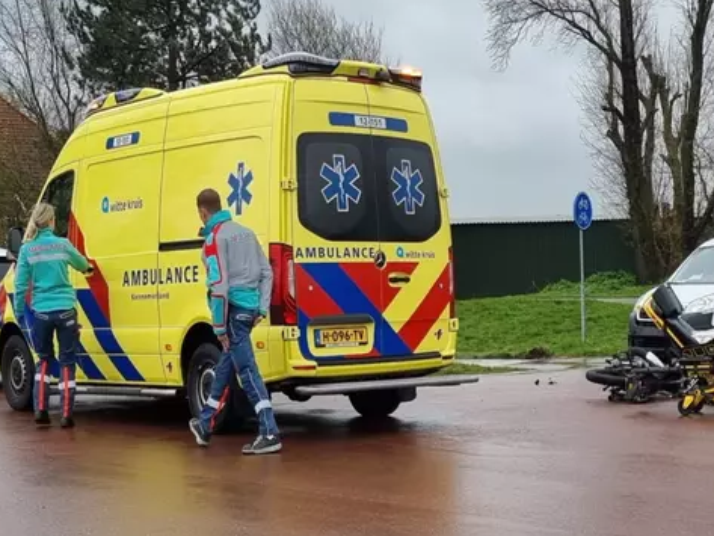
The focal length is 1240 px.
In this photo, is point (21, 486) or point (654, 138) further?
point (654, 138)

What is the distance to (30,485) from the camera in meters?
8.19

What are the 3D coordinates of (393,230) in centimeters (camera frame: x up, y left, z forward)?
(32, -30, 1046)

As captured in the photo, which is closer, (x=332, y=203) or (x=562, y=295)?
(x=332, y=203)

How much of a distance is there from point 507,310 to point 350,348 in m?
15.5

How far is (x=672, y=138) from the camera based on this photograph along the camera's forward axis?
3490 cm

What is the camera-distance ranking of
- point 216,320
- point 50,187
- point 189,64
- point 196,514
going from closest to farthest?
point 196,514
point 216,320
point 50,187
point 189,64

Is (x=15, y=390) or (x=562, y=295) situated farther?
(x=562, y=295)

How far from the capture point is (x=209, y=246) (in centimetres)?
937

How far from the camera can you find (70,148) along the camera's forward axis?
1229 centimetres

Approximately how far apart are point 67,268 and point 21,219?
53.8 feet

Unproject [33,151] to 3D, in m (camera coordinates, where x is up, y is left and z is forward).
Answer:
(2.60, 7.22, 27.70)

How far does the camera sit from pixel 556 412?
38.5 feet

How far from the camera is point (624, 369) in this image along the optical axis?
41.5 ft

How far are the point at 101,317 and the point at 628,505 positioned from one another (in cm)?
604

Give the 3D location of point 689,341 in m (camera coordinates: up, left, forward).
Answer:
(-0.72, -3.25, 12.17)

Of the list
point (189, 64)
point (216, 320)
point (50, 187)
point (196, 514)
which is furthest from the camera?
point (189, 64)

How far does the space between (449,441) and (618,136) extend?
27.2 metres

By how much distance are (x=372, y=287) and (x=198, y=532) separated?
12.8 ft

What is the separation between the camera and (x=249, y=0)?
32.8 m

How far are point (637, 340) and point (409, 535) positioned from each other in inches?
399

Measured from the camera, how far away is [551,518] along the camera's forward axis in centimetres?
683

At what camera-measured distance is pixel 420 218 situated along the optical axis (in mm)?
10687
